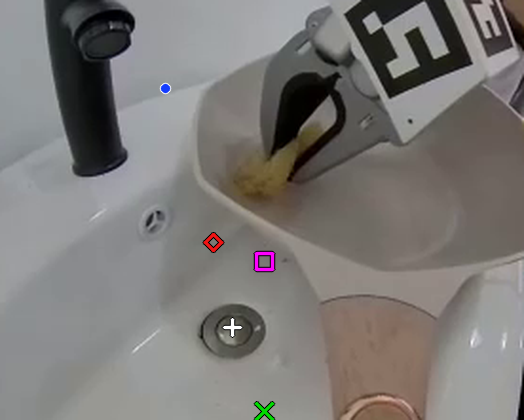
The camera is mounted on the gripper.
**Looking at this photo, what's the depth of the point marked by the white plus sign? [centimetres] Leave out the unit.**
26.3

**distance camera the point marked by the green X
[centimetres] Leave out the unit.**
19.8

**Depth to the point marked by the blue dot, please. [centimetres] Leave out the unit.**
35.6

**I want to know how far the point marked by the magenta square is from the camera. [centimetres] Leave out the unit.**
31.5

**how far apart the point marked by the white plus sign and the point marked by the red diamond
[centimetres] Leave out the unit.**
8.6

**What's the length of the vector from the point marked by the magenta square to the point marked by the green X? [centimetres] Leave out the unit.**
15.6

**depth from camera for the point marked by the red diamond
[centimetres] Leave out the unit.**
30.0

